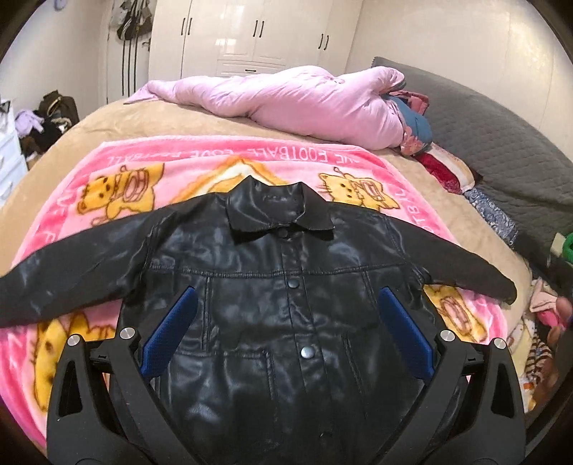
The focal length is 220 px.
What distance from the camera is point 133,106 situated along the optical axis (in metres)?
0.94

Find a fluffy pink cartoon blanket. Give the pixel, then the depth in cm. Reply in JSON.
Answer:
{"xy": [118, 168], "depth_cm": 41.9}

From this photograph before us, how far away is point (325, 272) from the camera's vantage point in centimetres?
33.9

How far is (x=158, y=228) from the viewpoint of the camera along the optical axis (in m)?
0.29

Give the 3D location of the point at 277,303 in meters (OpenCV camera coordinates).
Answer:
(-0.012, 0.102, 0.284)

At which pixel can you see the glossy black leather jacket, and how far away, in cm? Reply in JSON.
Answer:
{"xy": [287, 304], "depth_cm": 28.5}

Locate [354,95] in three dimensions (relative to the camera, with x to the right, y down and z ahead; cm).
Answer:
(25.8, -50.3, 70.1)

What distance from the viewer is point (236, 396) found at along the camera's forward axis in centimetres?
17.4

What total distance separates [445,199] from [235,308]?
0.86 metres

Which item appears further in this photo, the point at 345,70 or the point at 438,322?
the point at 345,70

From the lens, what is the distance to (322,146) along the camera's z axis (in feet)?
2.41

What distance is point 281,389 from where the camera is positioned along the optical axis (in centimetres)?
19.1

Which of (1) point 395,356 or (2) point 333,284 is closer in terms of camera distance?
(1) point 395,356

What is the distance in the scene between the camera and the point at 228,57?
1.84m

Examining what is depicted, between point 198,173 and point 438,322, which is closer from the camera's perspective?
point 438,322

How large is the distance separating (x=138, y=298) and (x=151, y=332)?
0.732ft

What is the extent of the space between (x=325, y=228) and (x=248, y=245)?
14.0 centimetres

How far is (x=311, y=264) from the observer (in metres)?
0.34

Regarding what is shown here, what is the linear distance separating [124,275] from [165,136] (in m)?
0.55
